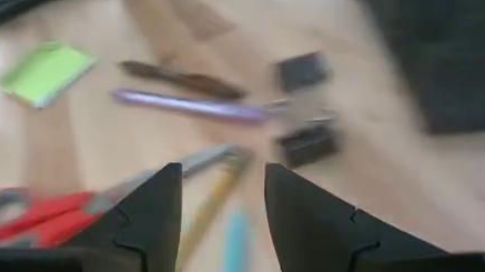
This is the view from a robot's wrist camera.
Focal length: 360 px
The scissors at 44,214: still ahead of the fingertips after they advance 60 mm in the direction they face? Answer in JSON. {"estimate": true}
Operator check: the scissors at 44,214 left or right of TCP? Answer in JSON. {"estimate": "left"}
